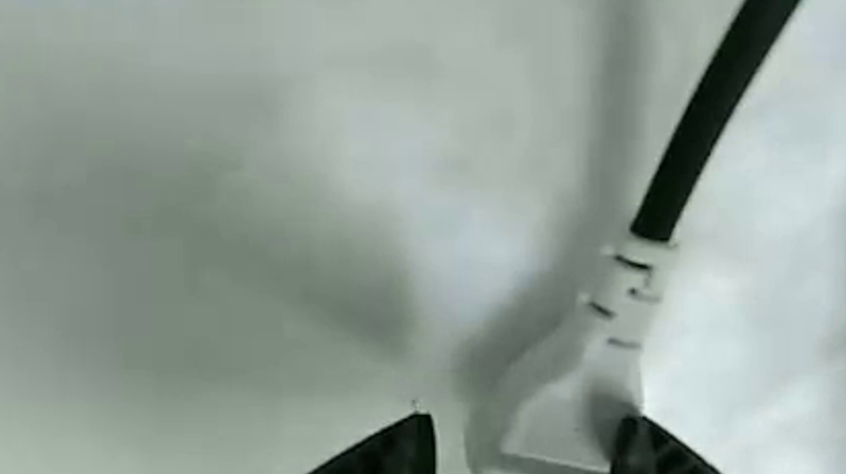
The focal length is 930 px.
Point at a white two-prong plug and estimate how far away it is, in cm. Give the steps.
Position in the image: (543, 433)
Endpoints: (506, 371), (622, 418)
Size in the image = sqrt((622 - 506)^2 + (418 - 371)^2) = 125 px
Physical size: about 1.7 cm
Depth = focal length * physical size / size in the image = 930 * 1.7 / 125 = 12.6 cm
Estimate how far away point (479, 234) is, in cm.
12.6
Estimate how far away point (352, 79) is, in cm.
11.5
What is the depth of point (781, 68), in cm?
11.4
